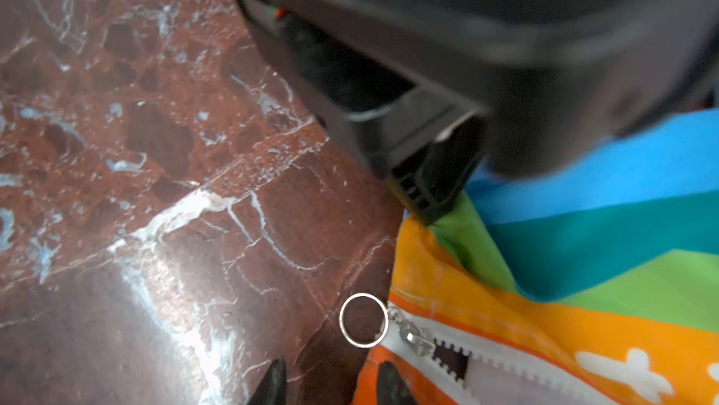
After mirroring the image left-to-right, would the white toothed zipper @ 413,333 sit to the right or left of the white zipper teeth @ 541,372?
right
Suppose a detector swapped the horizontal pixel positions of the white zipper teeth @ 541,372 and the white toothed zipper @ 413,333, with x growing rightward. Would the x-value it gives the white zipper teeth @ 541,372 be too large or too small?
too small
